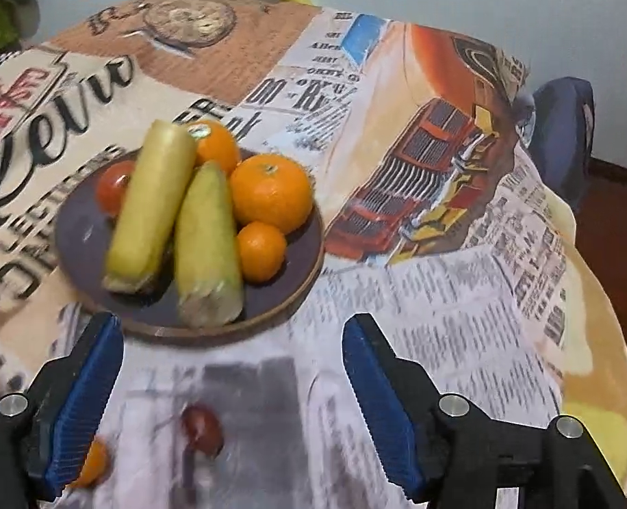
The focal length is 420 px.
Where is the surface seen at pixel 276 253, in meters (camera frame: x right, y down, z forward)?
(-0.023, -0.001, 0.268)

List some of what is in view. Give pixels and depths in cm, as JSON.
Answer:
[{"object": "red fruit", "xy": [202, 427], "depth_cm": 20.1}]

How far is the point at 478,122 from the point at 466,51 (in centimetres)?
15.0

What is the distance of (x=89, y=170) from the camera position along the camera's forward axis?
1.095ft

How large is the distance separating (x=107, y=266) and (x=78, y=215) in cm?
7.5

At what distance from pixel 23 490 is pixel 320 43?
0.571m

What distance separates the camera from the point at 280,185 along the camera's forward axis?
0.284 m

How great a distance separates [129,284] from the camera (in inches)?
9.11

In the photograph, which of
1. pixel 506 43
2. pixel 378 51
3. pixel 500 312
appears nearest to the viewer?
pixel 500 312

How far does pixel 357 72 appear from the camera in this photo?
468 millimetres

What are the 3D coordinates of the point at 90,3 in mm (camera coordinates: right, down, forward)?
(-774, -913, 1174)

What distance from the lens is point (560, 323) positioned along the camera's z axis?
0.286 m

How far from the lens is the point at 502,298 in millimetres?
291

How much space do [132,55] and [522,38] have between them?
1.278 metres

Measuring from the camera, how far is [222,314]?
22.9 cm

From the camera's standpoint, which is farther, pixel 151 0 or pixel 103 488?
pixel 151 0

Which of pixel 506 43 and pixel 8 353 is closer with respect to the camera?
pixel 8 353

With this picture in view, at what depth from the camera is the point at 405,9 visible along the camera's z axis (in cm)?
115.9
